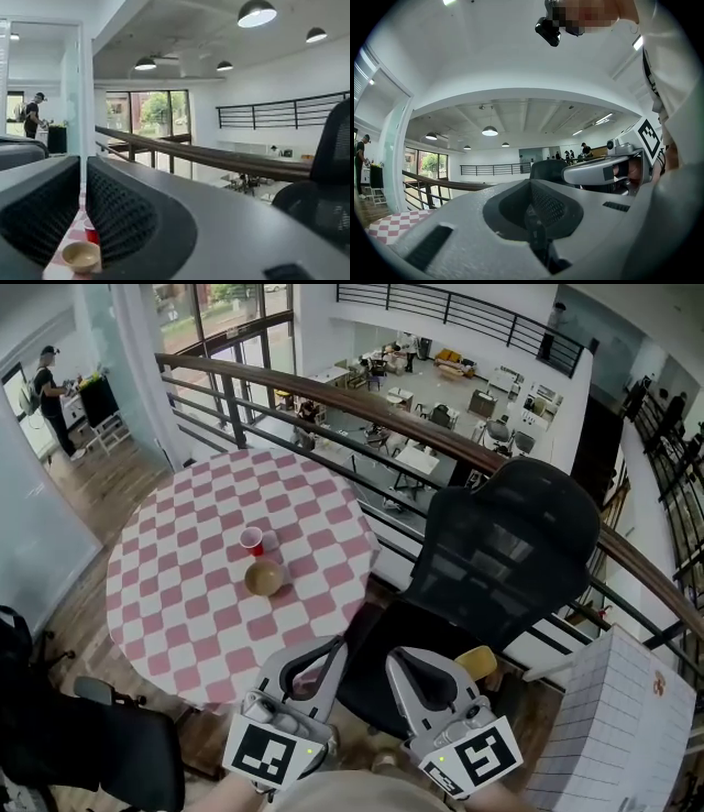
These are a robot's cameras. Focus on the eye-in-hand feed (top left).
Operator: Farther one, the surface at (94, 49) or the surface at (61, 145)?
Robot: the surface at (61, 145)
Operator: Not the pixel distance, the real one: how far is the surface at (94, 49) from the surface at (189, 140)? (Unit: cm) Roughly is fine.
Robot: 548 centimeters
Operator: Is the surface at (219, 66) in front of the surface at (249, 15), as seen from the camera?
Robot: nope
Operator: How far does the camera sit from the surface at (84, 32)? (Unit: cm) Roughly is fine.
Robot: 180 centimeters
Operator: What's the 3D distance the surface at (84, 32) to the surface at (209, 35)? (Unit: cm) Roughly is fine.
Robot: 450 centimeters
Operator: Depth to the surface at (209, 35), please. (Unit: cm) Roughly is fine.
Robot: 536 centimeters
